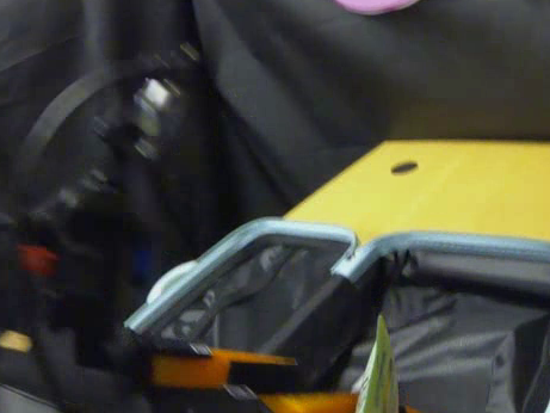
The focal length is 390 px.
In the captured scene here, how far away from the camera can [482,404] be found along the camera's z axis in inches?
9.79

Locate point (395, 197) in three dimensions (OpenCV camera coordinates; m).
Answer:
(0.213, -0.020, 0.657)

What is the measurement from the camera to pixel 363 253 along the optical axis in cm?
42.1

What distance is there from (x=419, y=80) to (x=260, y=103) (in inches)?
17.86

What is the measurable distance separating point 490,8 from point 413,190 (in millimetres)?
411

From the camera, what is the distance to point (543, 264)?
0.29 metres

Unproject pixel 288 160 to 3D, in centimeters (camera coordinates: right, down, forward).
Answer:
(3.3, -14.7, 107.7)

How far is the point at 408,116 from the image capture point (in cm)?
75.8

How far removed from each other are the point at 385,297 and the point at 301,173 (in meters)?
0.70

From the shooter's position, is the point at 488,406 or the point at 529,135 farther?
the point at 529,135

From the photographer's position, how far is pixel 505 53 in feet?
1.76

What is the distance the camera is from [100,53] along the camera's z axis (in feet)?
2.58

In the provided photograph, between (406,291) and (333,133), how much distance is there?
59.9 centimetres

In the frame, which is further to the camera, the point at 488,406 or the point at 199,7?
the point at 199,7

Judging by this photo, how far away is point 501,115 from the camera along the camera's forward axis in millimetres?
618

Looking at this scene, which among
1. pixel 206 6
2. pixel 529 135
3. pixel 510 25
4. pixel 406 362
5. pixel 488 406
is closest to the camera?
pixel 488 406

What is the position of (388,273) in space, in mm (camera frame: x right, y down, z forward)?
(131, 89, 423)

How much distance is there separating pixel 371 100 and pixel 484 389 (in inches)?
27.42

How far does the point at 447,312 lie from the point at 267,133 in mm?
815

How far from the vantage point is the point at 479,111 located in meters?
0.65

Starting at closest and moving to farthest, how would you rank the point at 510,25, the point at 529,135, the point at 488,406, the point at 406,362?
1. the point at 488,406
2. the point at 406,362
3. the point at 510,25
4. the point at 529,135

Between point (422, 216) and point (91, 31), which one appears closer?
point (422, 216)

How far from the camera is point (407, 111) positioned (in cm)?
75.1
